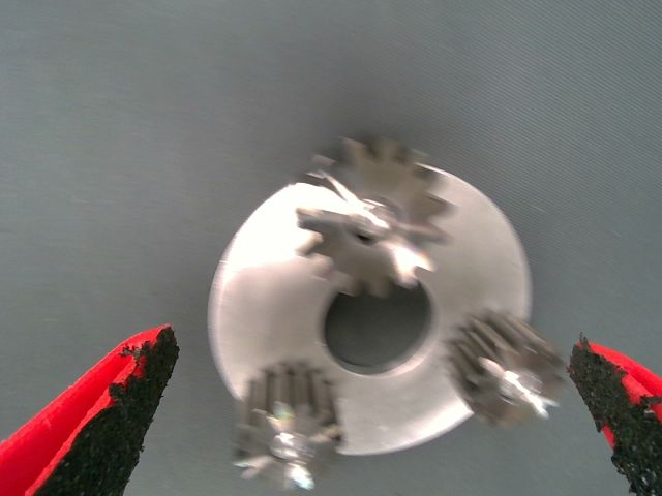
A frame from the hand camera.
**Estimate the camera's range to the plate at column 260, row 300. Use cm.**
about 15.6 centimetres

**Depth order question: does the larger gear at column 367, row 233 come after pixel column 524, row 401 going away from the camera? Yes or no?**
no

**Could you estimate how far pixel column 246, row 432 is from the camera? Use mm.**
about 148 millimetres

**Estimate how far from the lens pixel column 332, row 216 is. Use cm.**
about 12.2 centimetres

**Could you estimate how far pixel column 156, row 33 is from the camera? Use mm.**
about 133 millimetres

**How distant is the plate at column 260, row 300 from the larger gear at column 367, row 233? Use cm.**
about 5.4 centimetres

